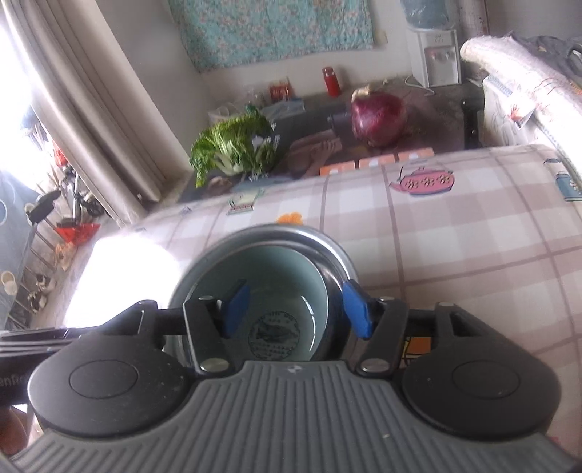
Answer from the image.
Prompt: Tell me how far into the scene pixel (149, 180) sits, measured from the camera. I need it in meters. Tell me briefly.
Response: 1.43 meters, roughly.

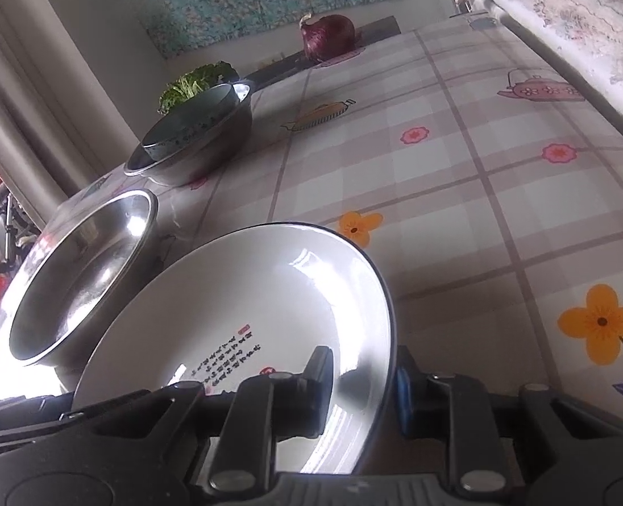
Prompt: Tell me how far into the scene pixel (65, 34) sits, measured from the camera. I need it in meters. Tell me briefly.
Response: 1.40 meters, roughly.

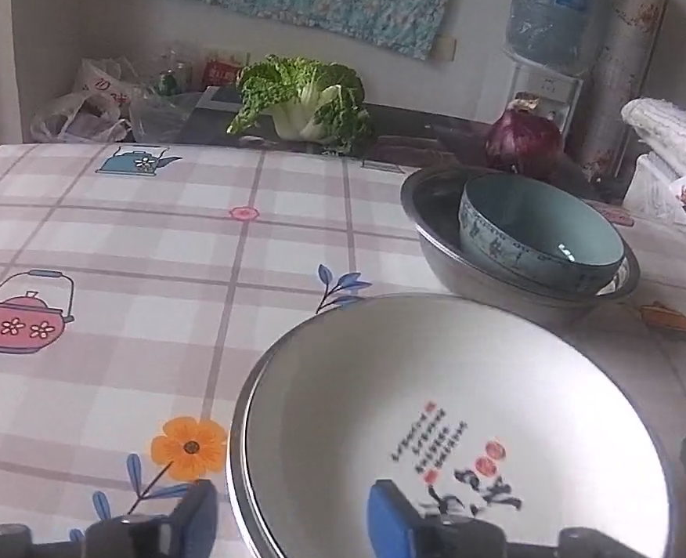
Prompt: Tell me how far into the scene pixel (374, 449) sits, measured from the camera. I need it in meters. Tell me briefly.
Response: 0.24 meters, roughly.

